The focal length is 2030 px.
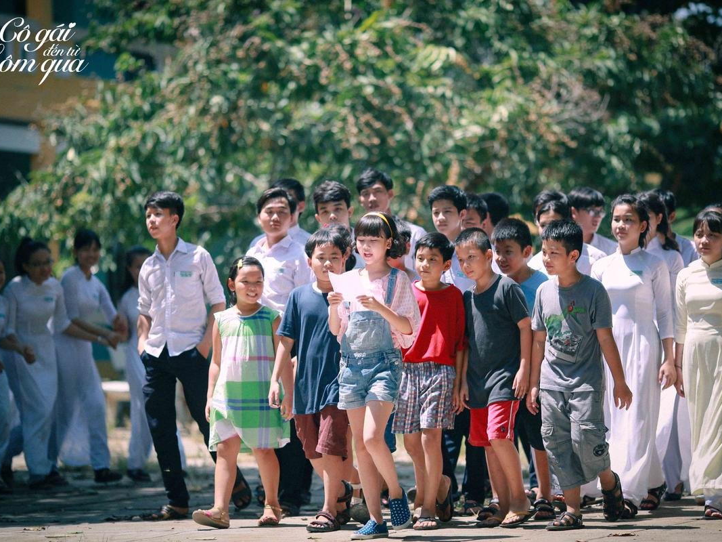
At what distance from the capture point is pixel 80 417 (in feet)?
59.7

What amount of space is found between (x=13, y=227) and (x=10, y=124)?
7137 mm

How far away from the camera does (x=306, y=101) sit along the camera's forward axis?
75.0 ft

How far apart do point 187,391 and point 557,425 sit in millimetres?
2874

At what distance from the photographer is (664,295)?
12.5m

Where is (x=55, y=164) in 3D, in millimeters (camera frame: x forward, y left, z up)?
(24631, 3716, 1295)

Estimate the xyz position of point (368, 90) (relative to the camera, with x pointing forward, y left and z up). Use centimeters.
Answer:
(2170, -8, 193)

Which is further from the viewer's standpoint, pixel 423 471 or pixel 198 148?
pixel 198 148

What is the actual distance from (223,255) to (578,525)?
14.3 metres

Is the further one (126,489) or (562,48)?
(562,48)

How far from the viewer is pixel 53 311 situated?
701 inches

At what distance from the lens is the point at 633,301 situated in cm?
1250

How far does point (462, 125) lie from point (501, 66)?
6.02 ft

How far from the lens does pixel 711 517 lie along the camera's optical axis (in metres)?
11.6

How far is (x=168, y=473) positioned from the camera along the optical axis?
12924 millimetres

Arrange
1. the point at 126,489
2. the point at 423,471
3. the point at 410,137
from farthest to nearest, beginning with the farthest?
the point at 410,137
the point at 126,489
the point at 423,471

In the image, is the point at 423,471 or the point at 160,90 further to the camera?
the point at 160,90

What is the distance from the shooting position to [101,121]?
24.3m

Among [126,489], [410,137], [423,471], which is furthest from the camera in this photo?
[410,137]

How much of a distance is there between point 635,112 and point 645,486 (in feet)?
49.3

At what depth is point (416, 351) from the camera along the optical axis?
11.7 m

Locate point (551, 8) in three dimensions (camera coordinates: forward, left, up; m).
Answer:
(25.53, -2.40, 3.30)

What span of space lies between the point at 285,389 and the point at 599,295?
1.99 m
